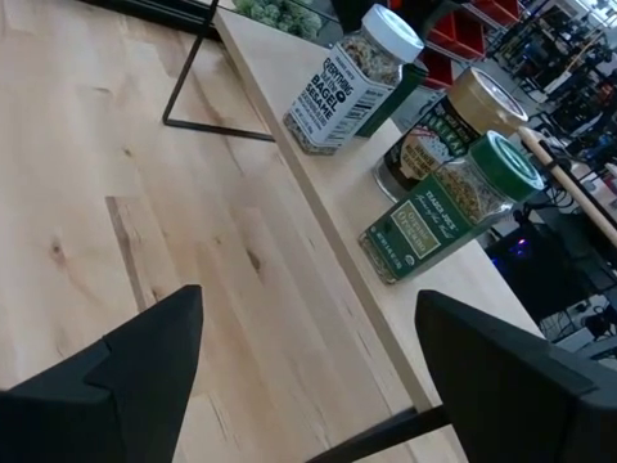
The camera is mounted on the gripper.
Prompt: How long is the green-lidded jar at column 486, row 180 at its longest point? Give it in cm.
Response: Roughly 11.1 cm.

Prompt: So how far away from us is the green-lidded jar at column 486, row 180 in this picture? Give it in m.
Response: Roughly 0.230 m.

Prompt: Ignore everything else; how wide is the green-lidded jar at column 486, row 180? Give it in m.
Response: Roughly 0.045 m.

